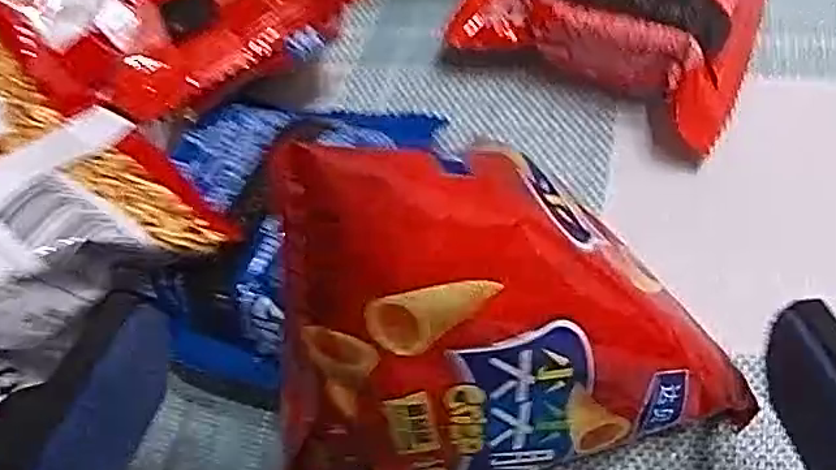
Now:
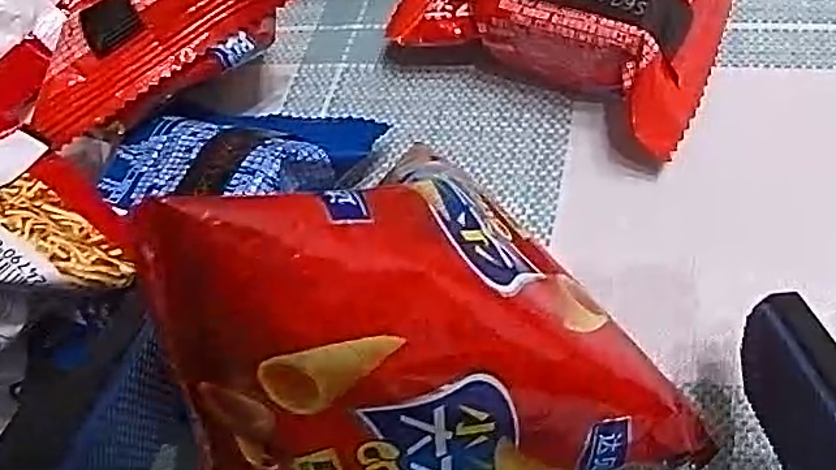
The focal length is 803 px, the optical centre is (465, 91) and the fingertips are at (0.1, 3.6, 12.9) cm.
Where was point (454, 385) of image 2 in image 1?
[540, 330]
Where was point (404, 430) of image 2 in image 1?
[492, 373]
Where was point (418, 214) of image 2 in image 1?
[510, 174]
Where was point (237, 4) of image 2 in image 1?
[309, 2]
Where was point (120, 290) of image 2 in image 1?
[205, 257]
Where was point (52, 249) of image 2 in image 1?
[142, 215]
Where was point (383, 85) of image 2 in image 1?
[436, 85]
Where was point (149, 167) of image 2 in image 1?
[218, 150]
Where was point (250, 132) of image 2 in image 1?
[318, 121]
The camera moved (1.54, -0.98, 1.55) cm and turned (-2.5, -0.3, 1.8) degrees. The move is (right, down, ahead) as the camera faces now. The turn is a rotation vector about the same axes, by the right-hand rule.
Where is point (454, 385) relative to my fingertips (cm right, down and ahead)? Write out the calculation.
In image 1: (540, 330)
Lens distortion: small
Corrected for the turn = (540, 330) rotated by (2.5, 0.3, -1.8) degrees = (550, 290)
Disparity in x = 550 − 454 = 96 px
Pixels from centre = 550 − 465 = 85 px
Depth = (focal length × move right − pixels from centre × move ahead) / disparity = (803 × 1.54 − 85 × 1.55) / 96 = (1236.62 − 131.75) / 96 = 1104.87 / 96 = 11.5 cm
Right of the camera ≈ -0.2 cm
Down from the camera ≈ 4.5 cm
Offset = (right, down, depth) − fingertips = (-0.2, 4.5, 11.5) − (0.1, 3.6, 12.9) = (-0.3, 0.9, -1.4) cm
Between the fingers? yes
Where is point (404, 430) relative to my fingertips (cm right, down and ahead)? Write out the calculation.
In image 1: (492, 373)
Lens distortion: noticeable, but triangulation still works here
Corrected for the turn = (492, 373) rotated by (2.5, 0.3, -1.8) degrees = (504, 333)
Disparity in x = 504 − 404 = 100 px
Pixels from centre = 504 − 465 = 39 px
Depth = (focal length × move right − pixels from centre × move ahead) / disparity = (803 × 1.54 − 39 × 1.55) / 100 = (1236.62 − 60.45) / 100 = 1176.17 / 100 = 11.8 cm
Right of the camera ≈ -1.0 cm
Down from the camera ≈ 5.3 cm
Offset = (right, down, depth) − fingertips = (-1.0, 5.3, 11.8) − (0.1, 3.6, 12.9) = (-1.1, 1.7, -1.1) cm
Between the fingers? maybe
